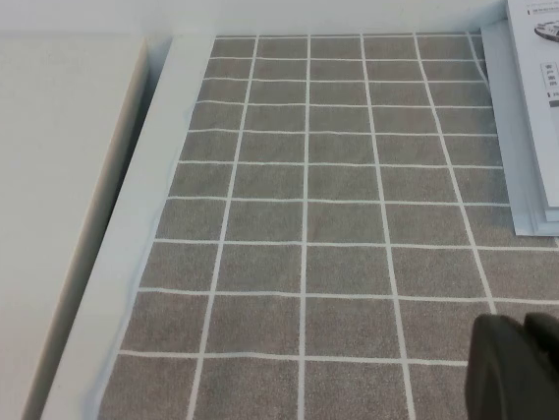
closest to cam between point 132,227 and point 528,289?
point 528,289

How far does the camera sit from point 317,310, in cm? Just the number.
31.7

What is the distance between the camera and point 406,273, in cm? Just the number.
33.5

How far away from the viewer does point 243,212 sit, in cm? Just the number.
38.1

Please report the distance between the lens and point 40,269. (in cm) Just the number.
34.9

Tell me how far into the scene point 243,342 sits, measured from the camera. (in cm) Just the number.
30.2

